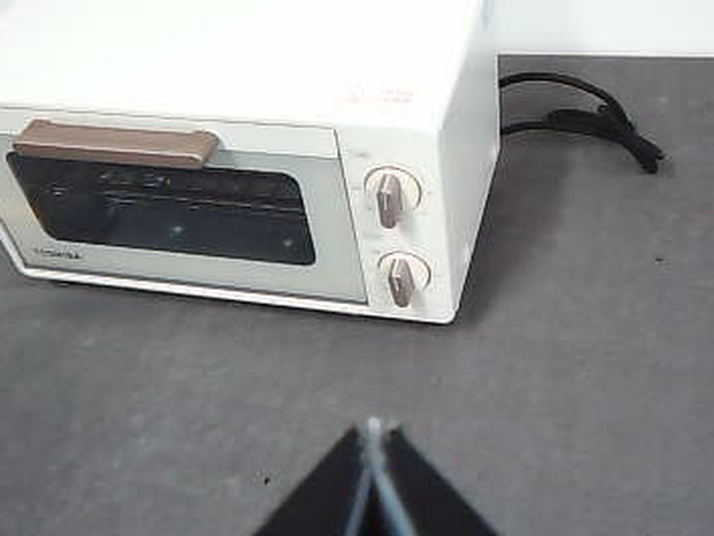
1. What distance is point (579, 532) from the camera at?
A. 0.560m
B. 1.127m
A.
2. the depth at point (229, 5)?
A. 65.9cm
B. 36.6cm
A.
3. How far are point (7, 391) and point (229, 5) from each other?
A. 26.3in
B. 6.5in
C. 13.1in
C.
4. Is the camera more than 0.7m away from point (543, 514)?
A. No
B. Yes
A.
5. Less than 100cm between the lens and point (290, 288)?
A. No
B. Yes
B.
